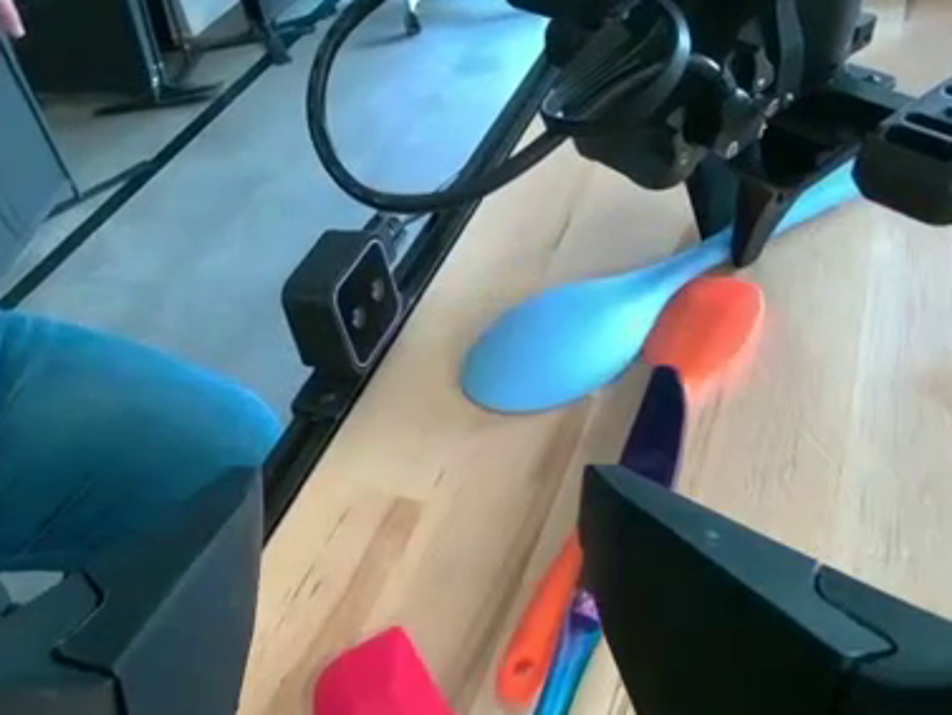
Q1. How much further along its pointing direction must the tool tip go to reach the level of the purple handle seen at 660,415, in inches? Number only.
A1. 7.1

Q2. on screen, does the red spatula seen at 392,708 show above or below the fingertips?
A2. below

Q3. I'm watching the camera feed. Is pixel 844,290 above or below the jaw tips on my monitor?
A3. above

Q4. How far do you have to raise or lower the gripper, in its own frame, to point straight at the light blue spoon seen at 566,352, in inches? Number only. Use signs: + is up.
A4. -2.5

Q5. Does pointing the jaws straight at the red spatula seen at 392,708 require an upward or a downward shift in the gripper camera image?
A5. down

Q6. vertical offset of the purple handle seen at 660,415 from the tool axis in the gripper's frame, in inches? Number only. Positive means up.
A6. -2.9

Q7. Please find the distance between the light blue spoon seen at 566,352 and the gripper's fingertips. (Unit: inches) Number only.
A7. 9.5

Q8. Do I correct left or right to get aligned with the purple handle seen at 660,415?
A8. right

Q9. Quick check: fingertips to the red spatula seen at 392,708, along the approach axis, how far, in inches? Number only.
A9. 3.9

